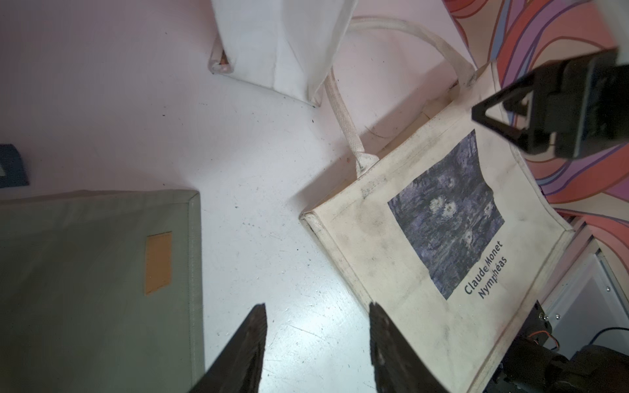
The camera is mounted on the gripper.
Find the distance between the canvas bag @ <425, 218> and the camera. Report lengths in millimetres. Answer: 311 mm
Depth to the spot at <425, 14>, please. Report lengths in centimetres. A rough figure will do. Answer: 39 cm
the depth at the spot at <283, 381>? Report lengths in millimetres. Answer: 262 mm
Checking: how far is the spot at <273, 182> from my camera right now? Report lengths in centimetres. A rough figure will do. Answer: 28 cm
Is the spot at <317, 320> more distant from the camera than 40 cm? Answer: no
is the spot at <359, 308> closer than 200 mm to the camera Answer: no
